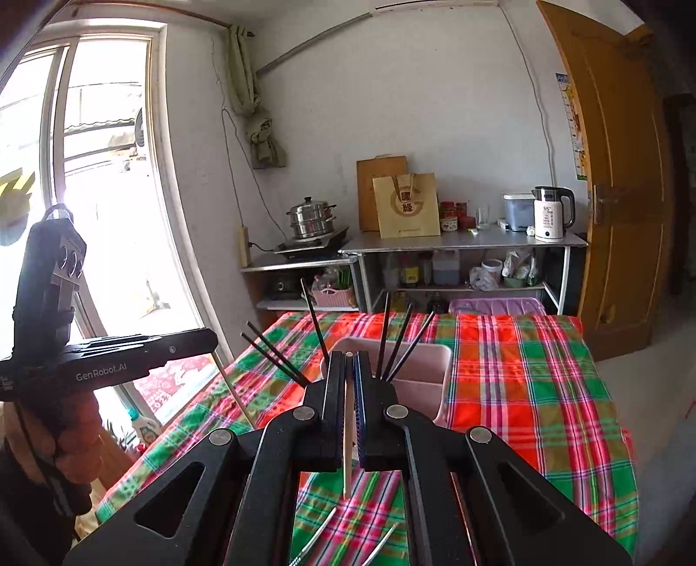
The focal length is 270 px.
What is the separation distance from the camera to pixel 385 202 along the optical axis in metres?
1.286

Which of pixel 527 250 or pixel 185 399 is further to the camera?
pixel 185 399

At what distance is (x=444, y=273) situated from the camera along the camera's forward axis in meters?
1.460

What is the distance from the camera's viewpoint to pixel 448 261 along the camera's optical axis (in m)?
1.426

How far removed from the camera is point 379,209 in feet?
4.300

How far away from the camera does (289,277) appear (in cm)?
161.2

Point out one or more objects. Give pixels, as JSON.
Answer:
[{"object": "holder", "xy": [429, 383]}]

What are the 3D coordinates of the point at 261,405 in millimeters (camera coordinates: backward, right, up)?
(-439, -154, -206)

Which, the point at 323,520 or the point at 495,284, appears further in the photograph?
the point at 495,284

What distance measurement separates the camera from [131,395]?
89.9cm

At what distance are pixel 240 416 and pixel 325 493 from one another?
22.1 cm

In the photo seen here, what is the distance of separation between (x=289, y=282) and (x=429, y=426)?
5.210 feet

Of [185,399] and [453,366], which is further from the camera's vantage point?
[185,399]

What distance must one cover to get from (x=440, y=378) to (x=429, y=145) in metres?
1.442

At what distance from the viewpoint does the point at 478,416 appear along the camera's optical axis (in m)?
0.329

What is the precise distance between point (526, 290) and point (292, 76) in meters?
2.032

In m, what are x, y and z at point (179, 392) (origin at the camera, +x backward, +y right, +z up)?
(-1.439, -1.107, -0.669)

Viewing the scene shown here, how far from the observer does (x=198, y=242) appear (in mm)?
1251
